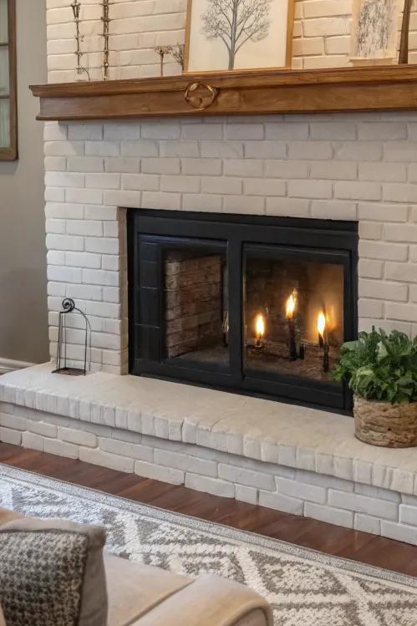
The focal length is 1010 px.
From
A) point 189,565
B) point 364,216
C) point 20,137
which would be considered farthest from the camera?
point 20,137

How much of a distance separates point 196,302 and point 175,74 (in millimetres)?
989

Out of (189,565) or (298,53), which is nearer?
(189,565)

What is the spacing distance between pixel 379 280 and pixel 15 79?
2.34 meters

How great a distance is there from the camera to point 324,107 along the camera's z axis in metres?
3.60

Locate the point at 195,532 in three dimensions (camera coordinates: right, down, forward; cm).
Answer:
(-4, 70, 340)

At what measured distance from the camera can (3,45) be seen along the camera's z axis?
16.8ft

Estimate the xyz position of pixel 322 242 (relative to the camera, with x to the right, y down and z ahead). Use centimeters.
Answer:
(43, -27, 390)

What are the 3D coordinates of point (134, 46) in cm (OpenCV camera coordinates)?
(-31, -115, 427)

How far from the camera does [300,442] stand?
3586 mm

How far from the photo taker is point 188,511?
3618 millimetres

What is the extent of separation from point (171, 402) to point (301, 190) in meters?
0.97

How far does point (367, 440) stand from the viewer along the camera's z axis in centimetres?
357

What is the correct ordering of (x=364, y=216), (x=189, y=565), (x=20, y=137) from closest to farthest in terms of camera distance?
(x=189, y=565)
(x=364, y=216)
(x=20, y=137)

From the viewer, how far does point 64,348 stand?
4662 mm

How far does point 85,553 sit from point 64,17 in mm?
3521

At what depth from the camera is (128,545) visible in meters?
3.28

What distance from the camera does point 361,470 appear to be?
341 cm

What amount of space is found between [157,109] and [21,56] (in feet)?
4.45

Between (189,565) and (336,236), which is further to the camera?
(336,236)

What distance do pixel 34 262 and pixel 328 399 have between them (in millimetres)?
1921

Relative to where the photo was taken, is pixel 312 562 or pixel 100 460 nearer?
pixel 312 562

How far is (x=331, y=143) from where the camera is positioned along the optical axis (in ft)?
12.3
